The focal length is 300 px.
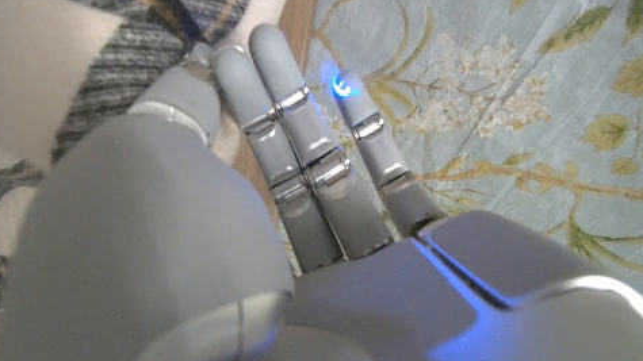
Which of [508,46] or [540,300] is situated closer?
[540,300]

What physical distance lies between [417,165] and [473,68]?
12.8cm

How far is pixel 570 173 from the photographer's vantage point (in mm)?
336

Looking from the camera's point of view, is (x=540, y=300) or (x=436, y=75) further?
(x=436, y=75)

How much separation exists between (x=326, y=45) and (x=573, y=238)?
36.9cm

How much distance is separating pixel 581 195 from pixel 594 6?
0.168 meters

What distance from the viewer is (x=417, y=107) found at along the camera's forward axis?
15.53 inches

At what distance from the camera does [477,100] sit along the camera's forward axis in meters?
0.355

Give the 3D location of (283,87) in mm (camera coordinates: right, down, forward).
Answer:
(-15, -33, 116)

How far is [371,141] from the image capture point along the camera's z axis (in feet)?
0.391

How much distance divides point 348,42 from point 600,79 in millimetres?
259

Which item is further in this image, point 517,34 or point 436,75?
point 436,75

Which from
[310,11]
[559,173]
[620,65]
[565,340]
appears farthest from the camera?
[310,11]

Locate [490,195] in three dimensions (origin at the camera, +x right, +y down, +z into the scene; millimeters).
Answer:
(209, 18, 390)

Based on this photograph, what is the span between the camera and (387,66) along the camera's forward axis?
1.293ft

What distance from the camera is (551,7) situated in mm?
292

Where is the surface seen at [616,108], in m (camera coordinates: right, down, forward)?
(0.268, -0.059, 0.297)

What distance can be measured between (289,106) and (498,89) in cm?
30.8

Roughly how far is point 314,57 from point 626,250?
0.417 meters

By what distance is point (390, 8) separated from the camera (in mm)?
366

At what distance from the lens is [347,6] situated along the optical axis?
391 millimetres

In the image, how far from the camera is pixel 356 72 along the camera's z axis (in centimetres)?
41.9

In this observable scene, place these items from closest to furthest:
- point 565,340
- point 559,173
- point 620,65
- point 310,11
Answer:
point 565,340
point 620,65
point 559,173
point 310,11
